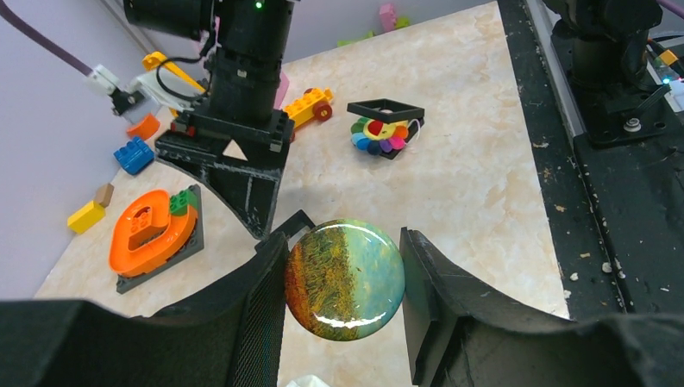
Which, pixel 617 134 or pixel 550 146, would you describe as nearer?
pixel 617 134

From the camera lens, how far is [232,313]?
2.87 inches

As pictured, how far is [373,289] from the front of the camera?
12.4 centimetres

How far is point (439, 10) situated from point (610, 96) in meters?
0.40

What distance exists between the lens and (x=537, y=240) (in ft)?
1.05

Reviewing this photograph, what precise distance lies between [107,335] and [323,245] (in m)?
0.10

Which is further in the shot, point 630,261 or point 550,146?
point 550,146

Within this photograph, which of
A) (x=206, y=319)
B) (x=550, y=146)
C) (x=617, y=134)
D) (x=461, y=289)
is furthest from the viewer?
(x=550, y=146)

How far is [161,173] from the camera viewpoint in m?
0.65

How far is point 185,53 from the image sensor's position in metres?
0.82

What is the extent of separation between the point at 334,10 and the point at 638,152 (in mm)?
561

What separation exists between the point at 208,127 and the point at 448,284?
0.875 feet

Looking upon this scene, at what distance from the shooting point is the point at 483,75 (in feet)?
1.57

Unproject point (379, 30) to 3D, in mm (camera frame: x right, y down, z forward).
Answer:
(74, -315, 715)

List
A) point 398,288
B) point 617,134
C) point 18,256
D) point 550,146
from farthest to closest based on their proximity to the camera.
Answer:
point 18,256 → point 550,146 → point 617,134 → point 398,288

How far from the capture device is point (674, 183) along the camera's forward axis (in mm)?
296

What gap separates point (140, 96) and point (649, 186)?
43.9 centimetres

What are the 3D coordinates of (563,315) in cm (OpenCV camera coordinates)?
(16.7, 9.2, 27.5)

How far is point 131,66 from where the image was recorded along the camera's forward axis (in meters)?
0.78

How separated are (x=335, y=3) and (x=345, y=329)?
2.284ft

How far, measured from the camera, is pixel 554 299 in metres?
0.28

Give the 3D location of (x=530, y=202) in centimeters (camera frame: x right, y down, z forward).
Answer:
(17.6, 0.9, 34.3)

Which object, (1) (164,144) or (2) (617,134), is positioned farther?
(2) (617,134)
